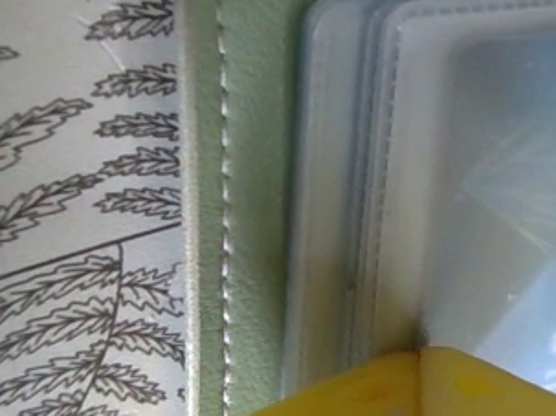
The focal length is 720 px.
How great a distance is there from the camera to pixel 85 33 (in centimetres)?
6.8

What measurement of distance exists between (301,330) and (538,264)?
3.8 cm

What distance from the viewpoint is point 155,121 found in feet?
0.245

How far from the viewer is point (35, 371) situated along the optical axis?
0.081m

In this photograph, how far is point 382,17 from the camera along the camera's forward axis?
0.244 ft

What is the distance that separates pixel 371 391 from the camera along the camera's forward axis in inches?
3.20

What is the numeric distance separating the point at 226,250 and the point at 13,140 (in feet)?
0.082

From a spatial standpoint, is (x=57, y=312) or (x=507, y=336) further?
(x=507, y=336)

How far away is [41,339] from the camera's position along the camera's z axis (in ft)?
0.261

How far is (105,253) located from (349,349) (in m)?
0.033

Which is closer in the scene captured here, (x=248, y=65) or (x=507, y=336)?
(x=248, y=65)

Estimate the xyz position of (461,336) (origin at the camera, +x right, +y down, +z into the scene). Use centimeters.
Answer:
(2.6, 1.8, 9.9)

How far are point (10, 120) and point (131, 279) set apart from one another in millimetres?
22

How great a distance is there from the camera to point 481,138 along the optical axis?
86 millimetres

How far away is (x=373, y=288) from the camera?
8.8 centimetres

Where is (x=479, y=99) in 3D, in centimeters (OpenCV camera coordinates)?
(2.4, -1.3, 8.4)
